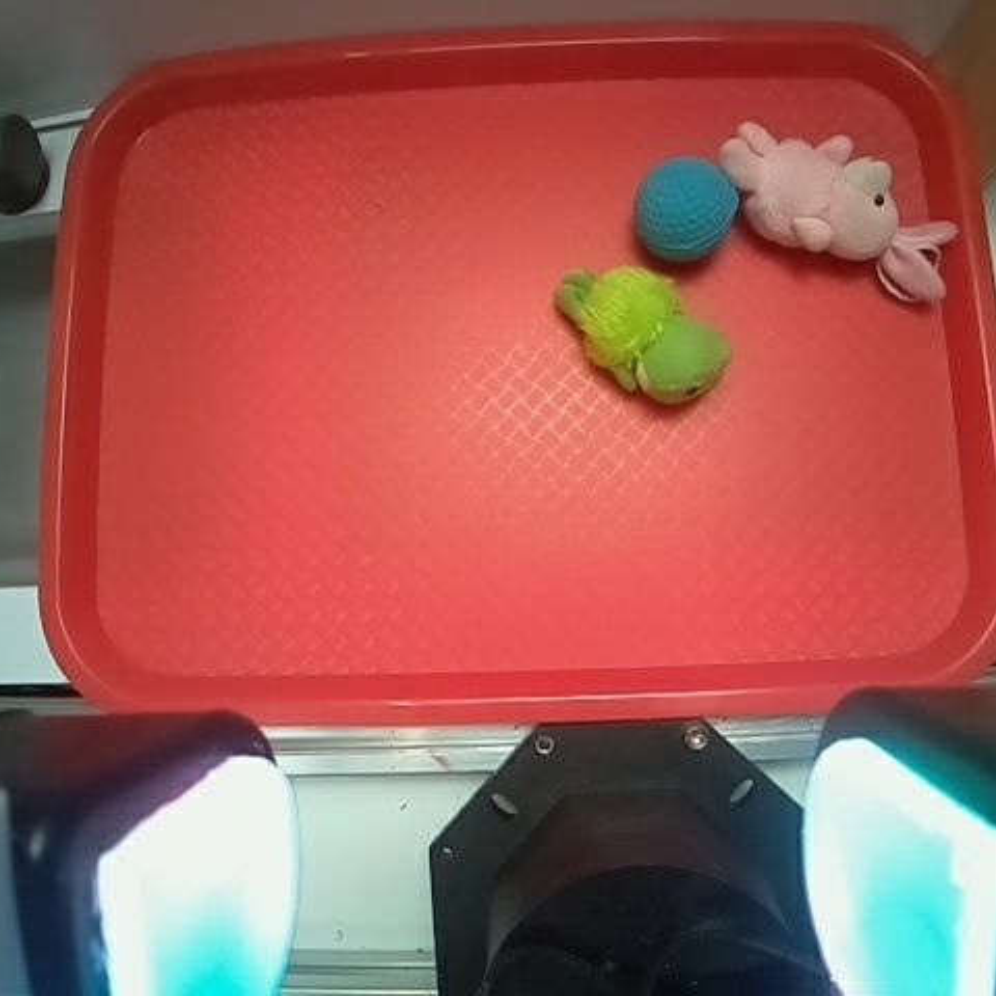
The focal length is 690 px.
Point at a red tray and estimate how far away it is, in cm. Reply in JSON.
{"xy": [523, 646], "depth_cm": 28.6}
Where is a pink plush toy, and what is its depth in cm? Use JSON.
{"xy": [822, 202], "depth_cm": 27.2}
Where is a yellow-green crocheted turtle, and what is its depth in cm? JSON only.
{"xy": [646, 333], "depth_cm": 26.9}
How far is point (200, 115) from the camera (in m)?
0.318
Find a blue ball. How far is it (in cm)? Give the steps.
Pixel: (685, 206)
Edge pixels: (668, 261), (702, 159)
Size in pixels = √((702 − 668)² + (261 − 159)²) = 108 px
Actual size ≈ 4.3 cm
Depth = focal length × actual size / size in pixels = 690 × 4.3 / 108 = 27.5 cm
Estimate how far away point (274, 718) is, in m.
0.277
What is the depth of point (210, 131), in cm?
31.6
